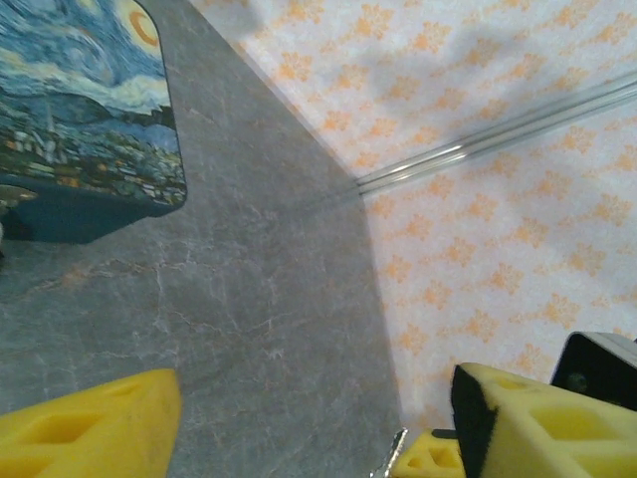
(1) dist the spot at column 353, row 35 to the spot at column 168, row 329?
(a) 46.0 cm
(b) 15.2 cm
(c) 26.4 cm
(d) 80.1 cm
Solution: a
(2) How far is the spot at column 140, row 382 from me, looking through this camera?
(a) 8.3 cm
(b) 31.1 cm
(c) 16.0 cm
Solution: a
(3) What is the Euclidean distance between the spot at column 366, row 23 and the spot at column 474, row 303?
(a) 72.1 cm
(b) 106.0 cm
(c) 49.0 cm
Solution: c
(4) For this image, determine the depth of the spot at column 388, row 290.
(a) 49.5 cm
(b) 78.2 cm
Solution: b
